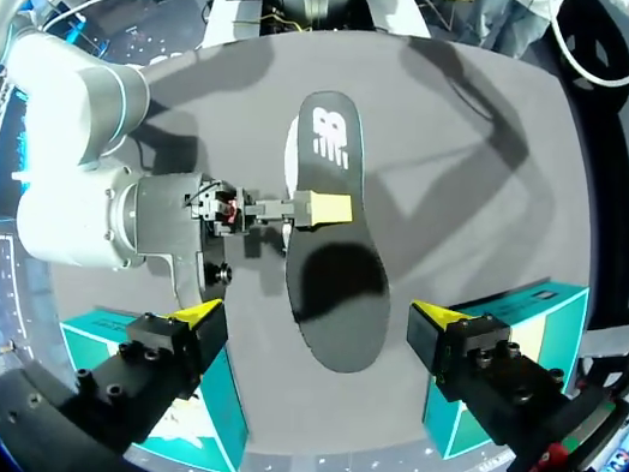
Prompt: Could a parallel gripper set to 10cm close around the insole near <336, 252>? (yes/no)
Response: Yes.

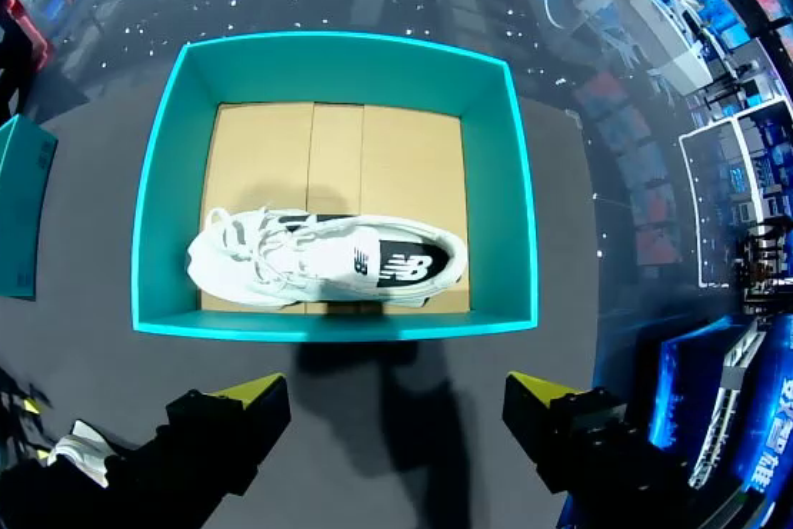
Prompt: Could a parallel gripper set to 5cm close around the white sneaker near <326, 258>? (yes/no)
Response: No.

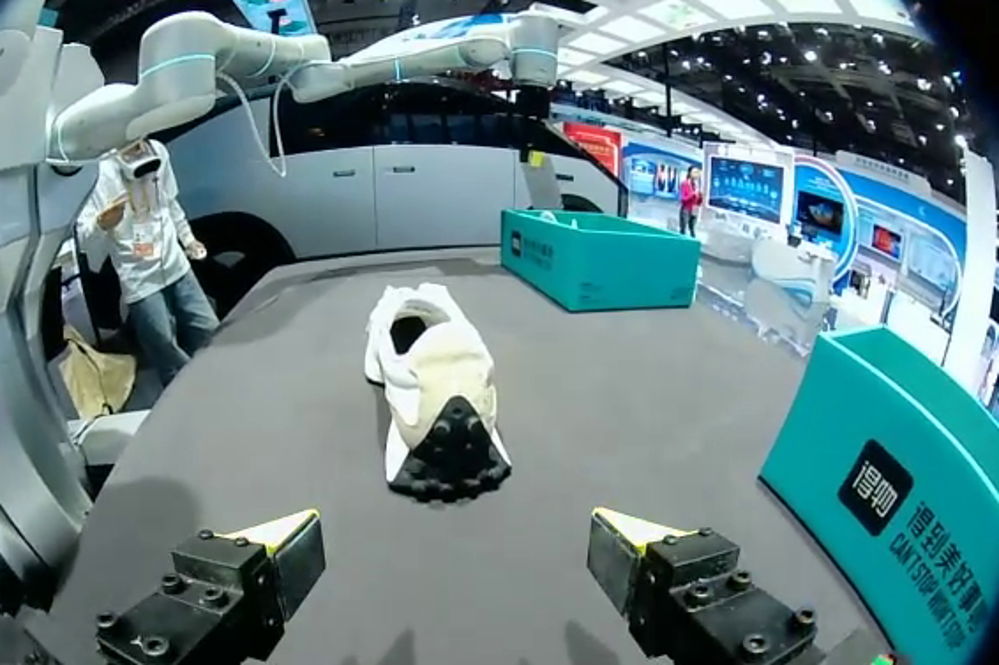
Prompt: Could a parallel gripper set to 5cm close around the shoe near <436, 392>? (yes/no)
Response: No.

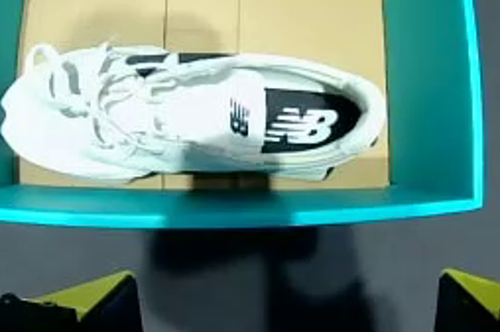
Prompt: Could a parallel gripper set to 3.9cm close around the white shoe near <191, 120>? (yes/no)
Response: No.

